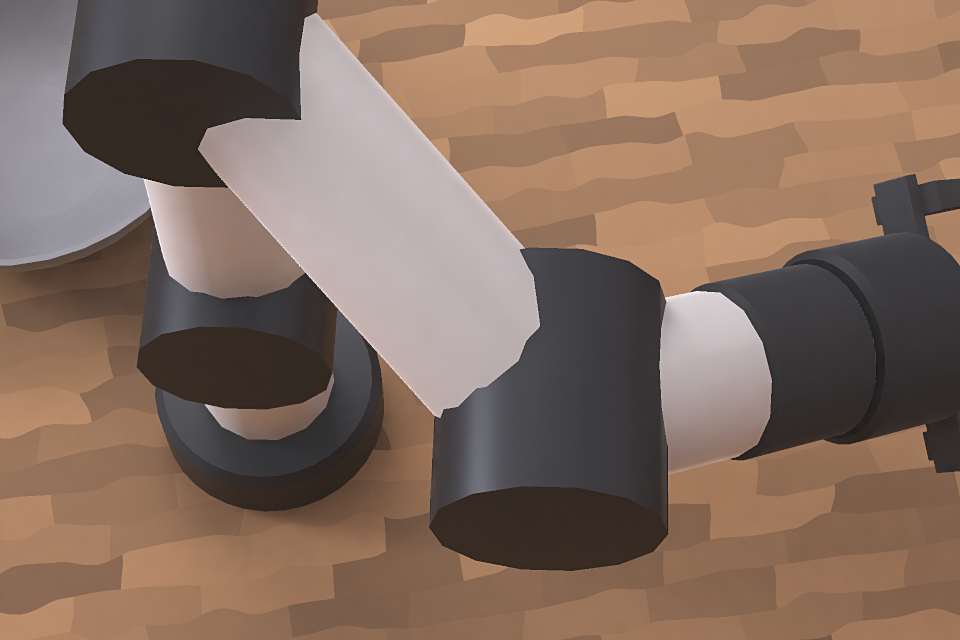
Question: depth check: the surface at x=3, y=205 vs the surface at x=315, y=14, which is farther
Answer in a sentence.
Answer: That would be the surface at x=3, y=205.

Question: Tell me the distance from the viewpoint to the surface at x=460, y=227. Answer in a sentence.
Answer: It's roughly 65.4 cm from the lens.

Question: Depth reading at the surface at x=13, y=30? Answer in a sentence.
Answer: The camera is 102.3 cm from the surface at x=13, y=30.

Question: Say the depth of the surface at x=954, y=219. Tell me briefly.
Answer: 99.1 cm.

Question: How far does the surface at x=555, y=630 lie from the point of view of this shot? Answer in a sentence.
Answer: The camera is 90.0 cm from the surface at x=555, y=630.

Question: From the camera, how far is the surface at x=590, y=248? Answer in a sentence.
Answer: It's roughly 98.5 cm from the lens.

